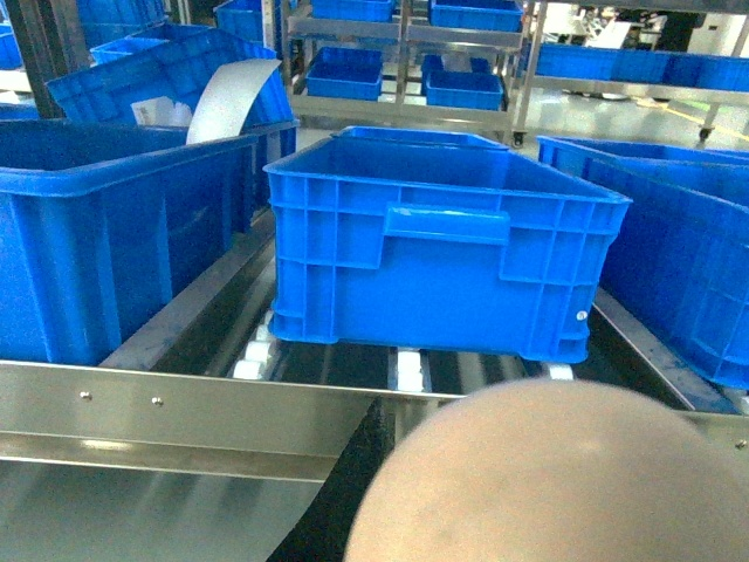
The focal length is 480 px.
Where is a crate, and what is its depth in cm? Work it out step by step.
Position in the image: (402, 225)
Edge pixels: (277, 235), (603, 261)
Size in pixels = √((603 - 277)² + (261 - 235)²) = 327 px
True size ≈ 28.9 cm
Distance from the camera = focal length × true size / size in pixels = 480 × 28.9 / 327 = 42.4 cm
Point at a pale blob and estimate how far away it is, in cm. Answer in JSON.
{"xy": [534, 471], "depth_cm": 7.1}
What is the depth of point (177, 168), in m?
0.471
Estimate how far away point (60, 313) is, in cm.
35.3
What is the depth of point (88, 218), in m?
0.343
